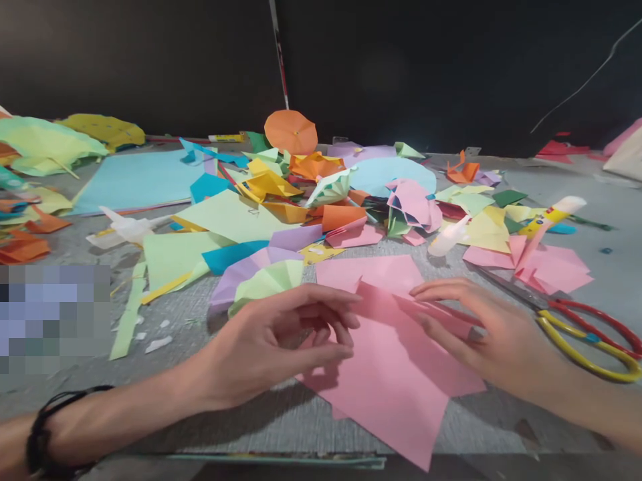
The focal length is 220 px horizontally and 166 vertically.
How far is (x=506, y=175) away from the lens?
1.811 feet

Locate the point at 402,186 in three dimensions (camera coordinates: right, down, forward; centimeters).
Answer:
(14.9, -13.1, 37.5)

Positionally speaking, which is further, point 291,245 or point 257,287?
point 291,245

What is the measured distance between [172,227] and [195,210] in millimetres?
75

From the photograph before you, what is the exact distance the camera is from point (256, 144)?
55.3 centimetres

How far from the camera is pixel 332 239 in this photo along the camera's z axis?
0.351 m

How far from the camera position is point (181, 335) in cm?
25.1

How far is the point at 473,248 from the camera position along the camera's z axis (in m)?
0.338

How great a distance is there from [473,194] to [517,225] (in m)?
0.137

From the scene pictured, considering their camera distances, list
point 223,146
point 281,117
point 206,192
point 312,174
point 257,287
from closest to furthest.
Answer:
1. point 257,287
2. point 206,192
3. point 312,174
4. point 281,117
5. point 223,146

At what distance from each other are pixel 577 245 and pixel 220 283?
0.605 meters

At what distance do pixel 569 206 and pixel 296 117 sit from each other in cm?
63.2

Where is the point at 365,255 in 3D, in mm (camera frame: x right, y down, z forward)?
(70, 31, 330)

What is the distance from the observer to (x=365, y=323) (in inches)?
9.84

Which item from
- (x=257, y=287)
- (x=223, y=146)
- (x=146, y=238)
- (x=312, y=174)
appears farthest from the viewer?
(x=223, y=146)

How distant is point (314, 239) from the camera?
0.352 metres

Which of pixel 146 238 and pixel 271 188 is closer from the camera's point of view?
pixel 146 238

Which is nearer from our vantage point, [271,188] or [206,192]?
[206,192]

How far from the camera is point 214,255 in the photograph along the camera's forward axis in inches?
11.94

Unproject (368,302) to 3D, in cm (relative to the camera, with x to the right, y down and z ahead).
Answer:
(6.0, 10.3, 26.8)

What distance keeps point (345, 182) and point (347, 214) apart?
71 mm

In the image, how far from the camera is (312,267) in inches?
12.40

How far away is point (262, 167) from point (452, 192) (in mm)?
436
